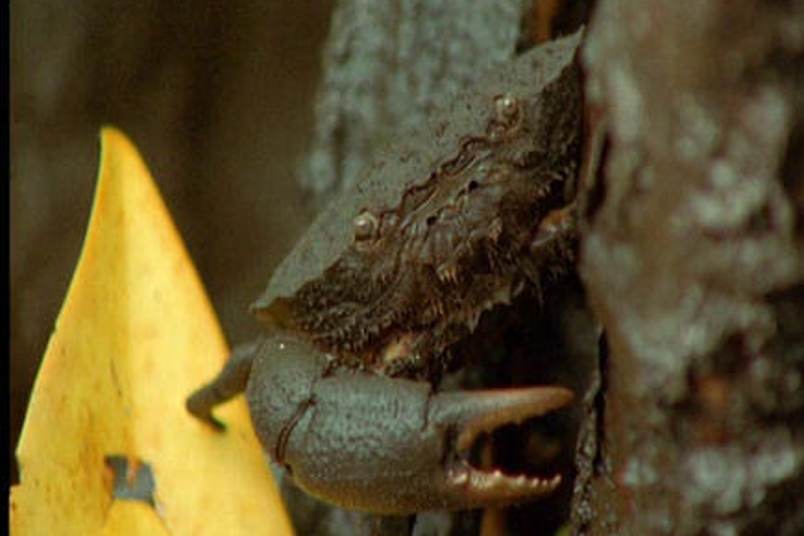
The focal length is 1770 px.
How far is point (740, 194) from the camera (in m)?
0.12
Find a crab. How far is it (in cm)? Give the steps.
Position in the image: (416, 304)
Edges: (313, 492), (579, 34)
Apparent size = sqrt((579 - 313)^2 + (492 - 34)^2) = 530 px
Actual size ≈ 4.7 cm
Distance = focal length * actual size / apparent size = 1770 * 4.7 / 530 = 15.7 cm
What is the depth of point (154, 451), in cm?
16.3
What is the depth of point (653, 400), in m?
0.13
